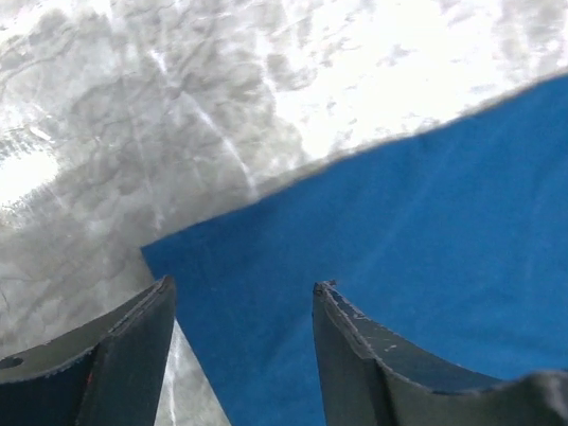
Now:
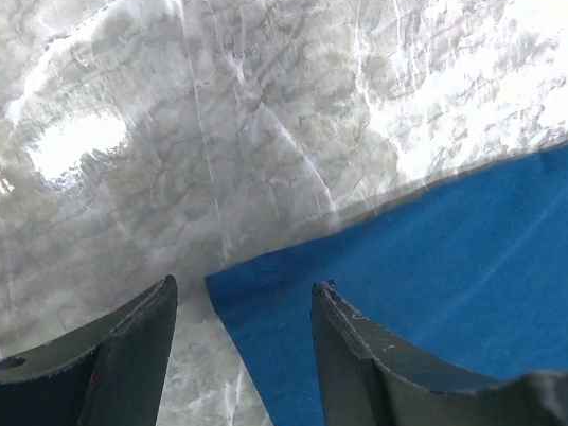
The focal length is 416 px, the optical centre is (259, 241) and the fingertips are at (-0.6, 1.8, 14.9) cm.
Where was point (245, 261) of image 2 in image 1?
[177, 232]
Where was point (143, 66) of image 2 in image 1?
[76, 57]
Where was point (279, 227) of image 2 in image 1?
[204, 199]
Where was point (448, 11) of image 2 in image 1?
[331, 20]
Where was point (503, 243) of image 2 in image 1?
[397, 211]
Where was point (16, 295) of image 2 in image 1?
out of view
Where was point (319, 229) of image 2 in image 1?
[240, 201]
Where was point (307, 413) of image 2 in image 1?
[241, 374]
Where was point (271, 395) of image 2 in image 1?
[208, 359]
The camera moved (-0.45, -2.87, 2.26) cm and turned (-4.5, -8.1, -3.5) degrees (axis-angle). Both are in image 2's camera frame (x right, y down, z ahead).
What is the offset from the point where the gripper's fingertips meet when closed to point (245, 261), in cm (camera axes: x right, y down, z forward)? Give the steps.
In image 1: (177, 232)
Lens distortion: small
Without the rotation = (177, 232) rotated by (4.5, 8.1, 3.5) degrees = (238, 196)
Shift in y = 196 - 261 = -65 px
Pixels from centre = 196 - 241 = -45 px
Depth = (focal length · move down - pixels from centre · move ahead) / shift = (416 · (-2.87) - (-45) · 2.26) / (-65) = (-1193.92 - (-101.7)) / (-65) = -1092.22 / (-65) = 16.8 cm
Right of the camera = (x - centre x) · depth / focal length = (245 - 259) · 16.8 / 416 = -0.6 cm
Down from the camera = (y - centre y) · depth / focal length = (261 - 241) · 16.8 / 416 = 0.8 cm
Offset = (right, down, depth) - fingertips = (-0.6, 0.8, 16.8) - (-0.6, 1.8, 14.9) = (0.0, -1.0, 1.9) cm
Would the fingertips close on that exact spot? no
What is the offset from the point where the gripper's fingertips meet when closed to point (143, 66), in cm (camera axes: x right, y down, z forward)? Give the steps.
In image 1: (76, 57)
Lens distortion: small
Without the rotation = (76, 57) rotated by (4.5, 8.1, 3.5) degrees = (149, 18)
Shift in y = 18 - 66 = -48 px
Pixels from centre = 18 - 241 = -223 px
Depth = (focal length · move down - pixels from centre · move ahead) / shift = (416 · (-2.87) - (-223) · 2.26) / (-48) = (-1193.92 - (-503.98)) / (-48) = -689.94 / (-48) = 14.4 cm
Right of the camera = (x - centre x) · depth / focal length = (143 - 259) · 14.4 / 416 = -4.0 cm
Down from the camera = (y - centre y) · depth / focal length = (66 - 241) · 14.4 / 416 = -6.1 cm
Offset = (right, down, depth) - fingertips = (-4.0, -6.1, 14.4) - (-0.6, 1.8, 14.9) = (-3.4, -7.9, -0.5) cm
Would the fingertips close on that exact spot? no
